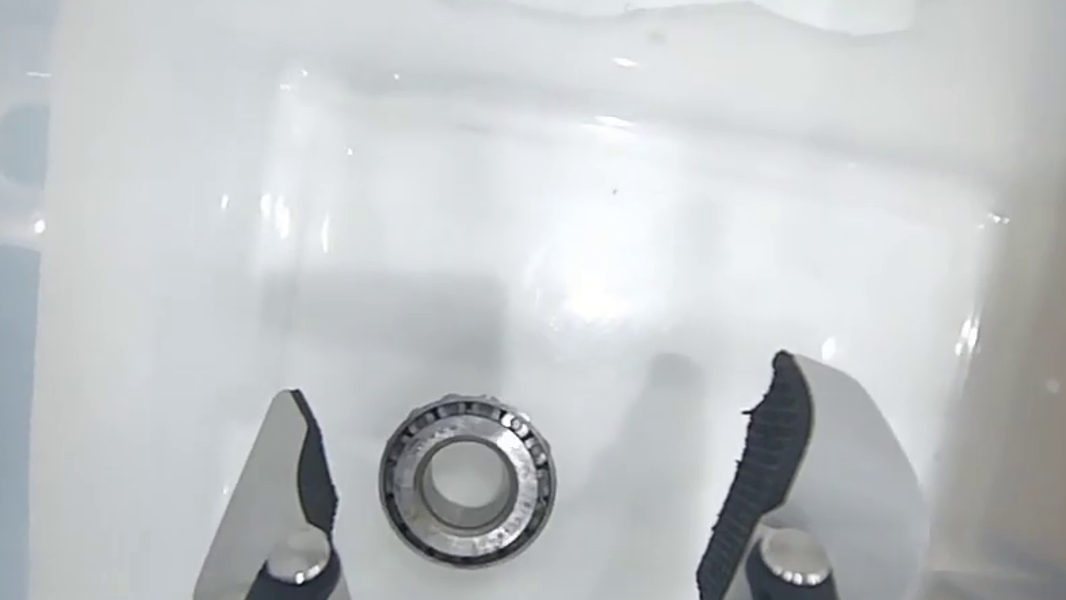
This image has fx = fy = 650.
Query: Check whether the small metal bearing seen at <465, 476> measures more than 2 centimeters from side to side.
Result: Yes.
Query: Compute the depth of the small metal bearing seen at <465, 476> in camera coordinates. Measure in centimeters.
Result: The depth is 13.9 centimeters.
